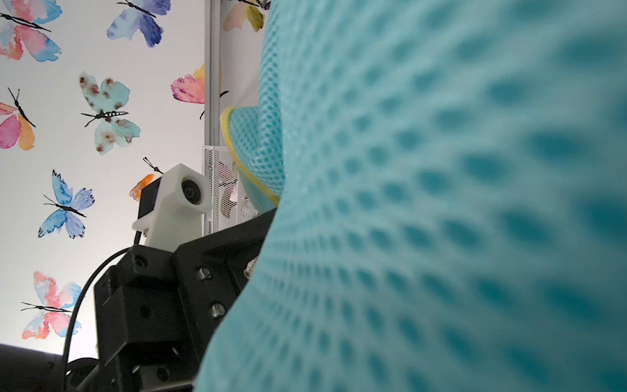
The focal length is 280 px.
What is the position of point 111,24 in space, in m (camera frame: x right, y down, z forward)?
(-0.392, -0.311, 0.504)

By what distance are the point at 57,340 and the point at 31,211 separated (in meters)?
0.278

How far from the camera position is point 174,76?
0.559 meters

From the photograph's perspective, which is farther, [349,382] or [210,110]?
[210,110]

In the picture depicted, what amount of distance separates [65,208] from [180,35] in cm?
42.2

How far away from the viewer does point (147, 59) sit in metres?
0.537

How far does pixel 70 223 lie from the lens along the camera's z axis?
0.561 metres

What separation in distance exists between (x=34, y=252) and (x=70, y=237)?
0.078 m

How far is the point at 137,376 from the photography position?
110 mm

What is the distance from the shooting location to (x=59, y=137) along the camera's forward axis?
0.525 meters

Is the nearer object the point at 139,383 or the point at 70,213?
the point at 139,383

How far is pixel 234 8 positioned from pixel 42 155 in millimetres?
486

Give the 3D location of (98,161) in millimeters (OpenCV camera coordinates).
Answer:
(-460, -68, 556)

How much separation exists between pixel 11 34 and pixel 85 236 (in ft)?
1.254

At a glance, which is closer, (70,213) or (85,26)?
(85,26)

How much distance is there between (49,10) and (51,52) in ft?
0.221

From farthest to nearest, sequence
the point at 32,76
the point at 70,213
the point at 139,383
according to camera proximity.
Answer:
the point at 70,213, the point at 32,76, the point at 139,383

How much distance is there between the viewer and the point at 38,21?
0.469 meters

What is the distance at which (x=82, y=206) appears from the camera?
1.846 ft

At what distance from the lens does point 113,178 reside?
570 millimetres

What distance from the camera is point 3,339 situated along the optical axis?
0.548 m

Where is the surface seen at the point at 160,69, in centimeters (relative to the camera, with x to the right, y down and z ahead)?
(-31.8, -24.3, 54.8)

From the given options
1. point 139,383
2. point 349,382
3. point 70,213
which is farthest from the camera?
point 70,213
